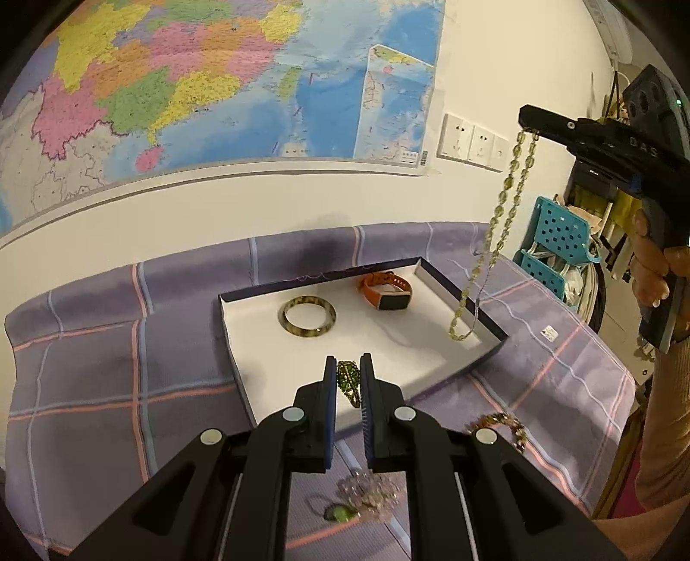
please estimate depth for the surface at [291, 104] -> 260 mm
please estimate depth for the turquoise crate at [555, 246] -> 695 mm
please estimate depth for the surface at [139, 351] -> 218 mm
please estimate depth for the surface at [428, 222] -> 502 mm
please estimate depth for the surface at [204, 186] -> 276 mm
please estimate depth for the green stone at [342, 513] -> 149 mm
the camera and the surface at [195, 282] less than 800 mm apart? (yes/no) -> yes
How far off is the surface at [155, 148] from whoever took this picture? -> 212 mm
